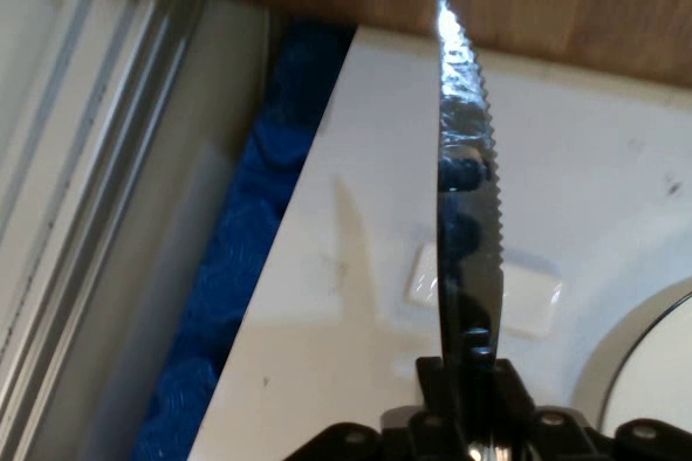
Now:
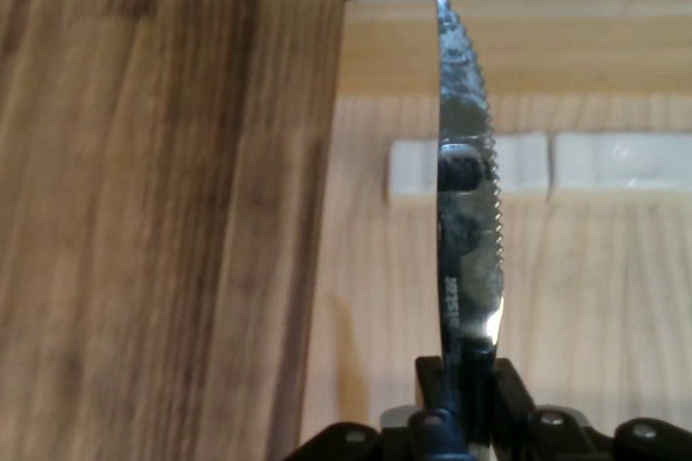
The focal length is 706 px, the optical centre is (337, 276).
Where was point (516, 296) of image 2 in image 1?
out of view
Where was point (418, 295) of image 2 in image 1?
out of view
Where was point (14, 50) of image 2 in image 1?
out of view
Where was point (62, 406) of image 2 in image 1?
out of view
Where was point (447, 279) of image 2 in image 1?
moved
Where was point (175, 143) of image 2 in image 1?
out of view
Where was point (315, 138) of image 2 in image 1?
out of view
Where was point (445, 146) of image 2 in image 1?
moved
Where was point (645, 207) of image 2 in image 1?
out of view
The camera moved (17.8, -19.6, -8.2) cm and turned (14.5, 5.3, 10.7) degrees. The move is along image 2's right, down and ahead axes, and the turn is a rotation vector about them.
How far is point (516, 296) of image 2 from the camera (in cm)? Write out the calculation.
Same point in image 1: out of view, so can't triangulate
Estimated depth: about 46.6 cm
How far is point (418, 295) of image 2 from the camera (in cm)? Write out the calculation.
Same point in image 1: out of view, so can't triangulate
Estimated depth: about 47.5 cm
